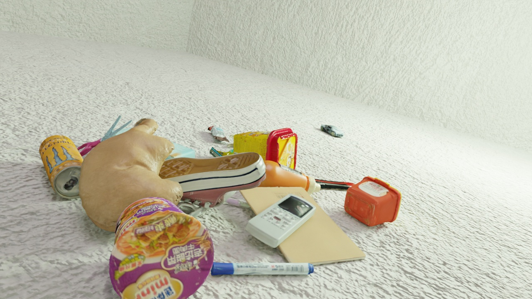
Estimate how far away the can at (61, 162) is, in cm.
63.1
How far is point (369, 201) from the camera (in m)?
0.719
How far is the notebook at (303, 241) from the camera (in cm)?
65.6
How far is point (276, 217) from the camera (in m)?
0.613
